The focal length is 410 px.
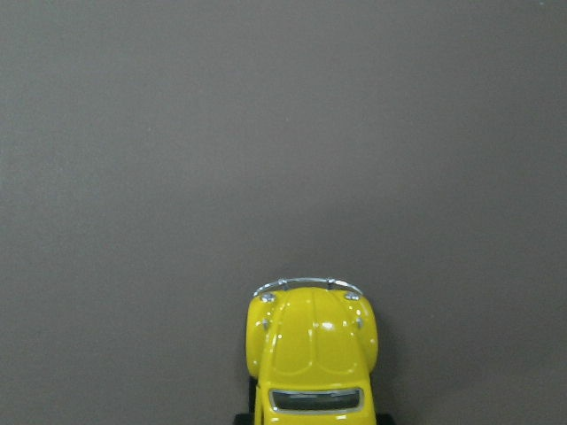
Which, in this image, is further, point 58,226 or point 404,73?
point 404,73

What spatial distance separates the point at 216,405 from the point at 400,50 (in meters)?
0.188

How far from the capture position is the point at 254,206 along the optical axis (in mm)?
184

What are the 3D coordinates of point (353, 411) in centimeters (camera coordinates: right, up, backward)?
(2.0, -5.7, -11.8)

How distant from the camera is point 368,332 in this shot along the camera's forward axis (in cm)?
13.5

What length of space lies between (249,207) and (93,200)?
0.229 feet

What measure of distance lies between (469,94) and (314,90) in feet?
0.255

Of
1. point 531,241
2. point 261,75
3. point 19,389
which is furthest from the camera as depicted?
point 261,75

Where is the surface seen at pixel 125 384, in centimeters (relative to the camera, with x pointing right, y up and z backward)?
(-6.2, -6.7, -16.2)

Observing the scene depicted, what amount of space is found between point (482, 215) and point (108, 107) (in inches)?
7.17

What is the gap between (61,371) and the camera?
0.534 ft

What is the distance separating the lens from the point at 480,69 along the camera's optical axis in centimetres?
20.9

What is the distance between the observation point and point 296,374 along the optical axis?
0.121 metres

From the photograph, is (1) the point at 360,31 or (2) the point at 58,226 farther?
(1) the point at 360,31

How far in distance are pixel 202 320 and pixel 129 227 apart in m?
0.053

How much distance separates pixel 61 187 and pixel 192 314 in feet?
0.276

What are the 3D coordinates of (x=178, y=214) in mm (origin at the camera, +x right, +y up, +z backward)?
(-47, 0, -183)

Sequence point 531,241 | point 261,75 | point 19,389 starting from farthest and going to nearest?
1. point 261,75
2. point 531,241
3. point 19,389

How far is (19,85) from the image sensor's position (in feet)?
0.661

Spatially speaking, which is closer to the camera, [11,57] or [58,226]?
[58,226]

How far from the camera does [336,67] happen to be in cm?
20.8

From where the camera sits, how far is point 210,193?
18.6cm

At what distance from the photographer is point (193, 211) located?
18.3cm
